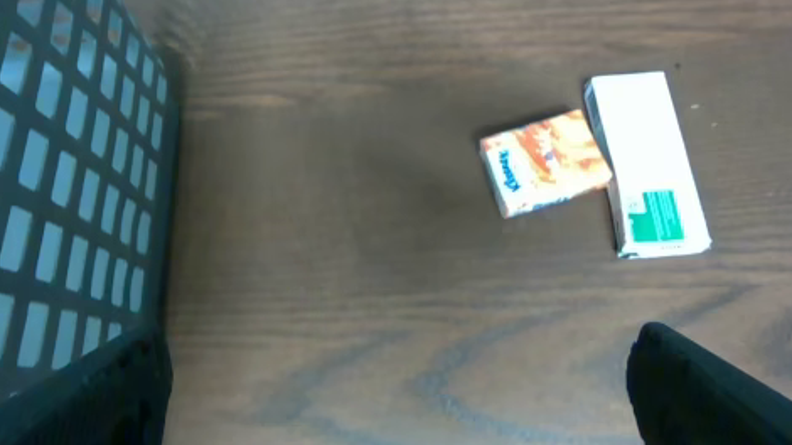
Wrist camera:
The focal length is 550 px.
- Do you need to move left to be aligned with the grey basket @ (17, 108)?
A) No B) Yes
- B) Yes
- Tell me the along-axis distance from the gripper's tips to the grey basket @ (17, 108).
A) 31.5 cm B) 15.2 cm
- B) 15.2 cm
